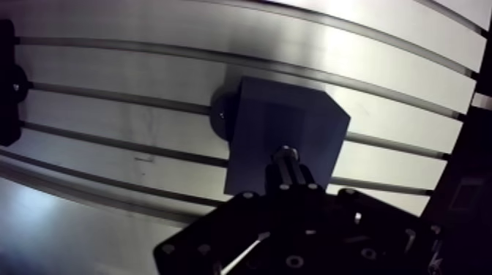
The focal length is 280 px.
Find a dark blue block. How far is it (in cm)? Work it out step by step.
Location: (291, 115)
Opposite edges: (233, 134), (339, 151)
Size in the image = √((339 − 233)² + (151 − 134)²) = 107 px
Physical size ≈ 7.4 cm
Distance = focal length × physical size / size in the image = 280 × 7.4 / 107 = 19.4 cm
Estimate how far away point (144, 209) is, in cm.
30.0
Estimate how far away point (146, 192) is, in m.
0.296
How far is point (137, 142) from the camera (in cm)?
26.8
